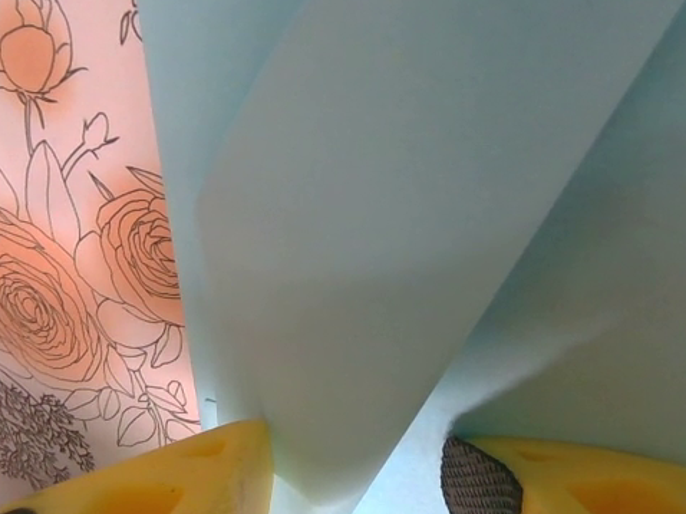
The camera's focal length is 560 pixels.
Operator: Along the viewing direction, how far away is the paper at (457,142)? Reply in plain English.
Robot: The camera is separated from the paper at (457,142) by 6.5 centimetres.
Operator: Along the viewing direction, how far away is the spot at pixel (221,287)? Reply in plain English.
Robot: The camera is separated from the spot at pixel (221,287) by 9.2 centimetres.
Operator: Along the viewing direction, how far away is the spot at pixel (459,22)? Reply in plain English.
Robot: The camera is separated from the spot at pixel (459,22) by 5.9 centimetres.
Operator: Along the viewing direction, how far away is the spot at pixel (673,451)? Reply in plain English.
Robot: The camera is separated from the spot at pixel (673,451) by 7.4 centimetres.
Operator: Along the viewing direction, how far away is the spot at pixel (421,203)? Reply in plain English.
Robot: The camera is separated from the spot at pixel (421,203) by 7.1 centimetres.
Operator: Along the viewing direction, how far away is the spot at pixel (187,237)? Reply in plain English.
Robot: The camera is separated from the spot at pixel (187,237) by 9.2 centimetres.
